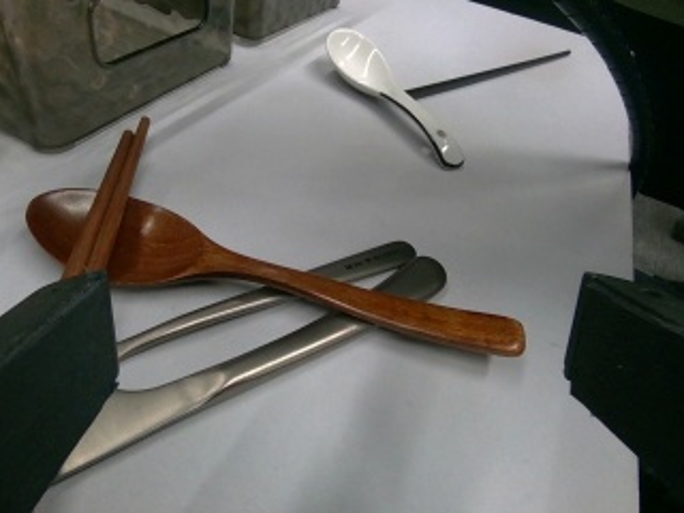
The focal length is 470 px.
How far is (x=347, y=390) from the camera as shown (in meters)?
0.158

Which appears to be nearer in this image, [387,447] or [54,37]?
[387,447]

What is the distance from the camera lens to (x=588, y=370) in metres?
0.083

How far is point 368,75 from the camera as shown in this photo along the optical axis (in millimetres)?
307

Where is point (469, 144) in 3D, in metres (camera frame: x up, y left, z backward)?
(0.069, -0.077, -0.294)

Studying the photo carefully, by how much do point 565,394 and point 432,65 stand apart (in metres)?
0.277

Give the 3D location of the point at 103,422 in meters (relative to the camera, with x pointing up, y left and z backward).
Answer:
(-0.048, 0.069, -0.128)

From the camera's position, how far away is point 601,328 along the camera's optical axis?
0.262 feet

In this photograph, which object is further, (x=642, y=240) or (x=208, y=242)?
(x=642, y=240)

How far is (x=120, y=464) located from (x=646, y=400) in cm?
12.5

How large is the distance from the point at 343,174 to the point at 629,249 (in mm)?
153

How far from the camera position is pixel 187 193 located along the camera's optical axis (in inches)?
8.13

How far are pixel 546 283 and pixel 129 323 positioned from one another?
0.586ft

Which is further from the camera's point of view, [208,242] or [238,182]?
[238,182]

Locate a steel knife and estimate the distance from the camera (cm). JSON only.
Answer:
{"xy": [253, 362], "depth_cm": 15.1}

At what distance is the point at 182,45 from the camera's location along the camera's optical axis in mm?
249

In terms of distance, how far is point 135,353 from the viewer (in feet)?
0.481

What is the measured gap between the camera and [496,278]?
0.215 metres

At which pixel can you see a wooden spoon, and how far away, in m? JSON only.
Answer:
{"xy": [199, 257], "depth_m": 0.166}
